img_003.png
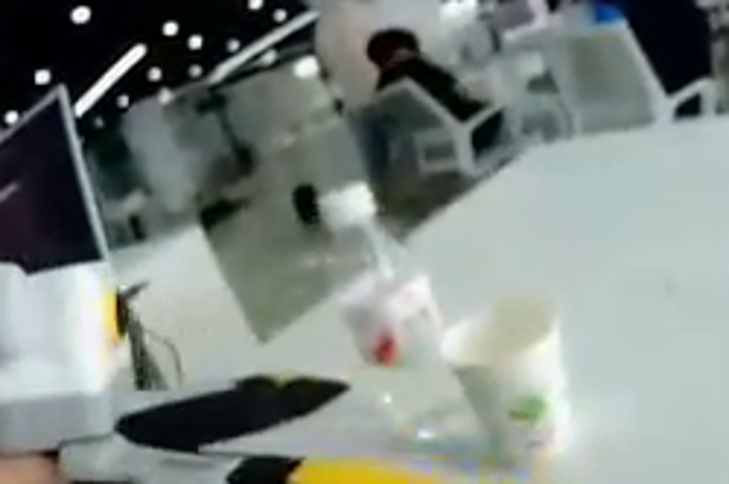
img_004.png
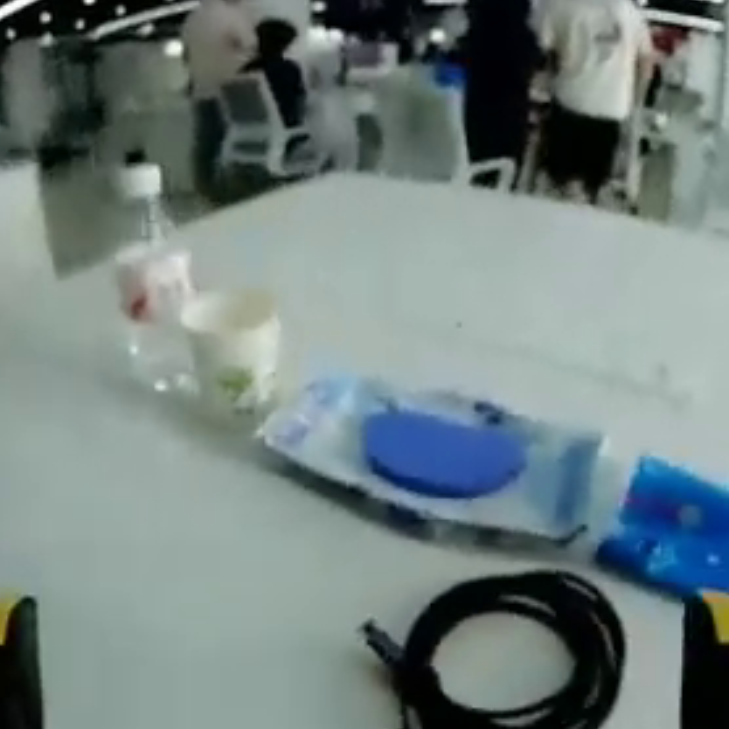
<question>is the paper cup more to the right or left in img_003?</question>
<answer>Right</answer>
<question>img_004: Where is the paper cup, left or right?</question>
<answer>Left</answer>
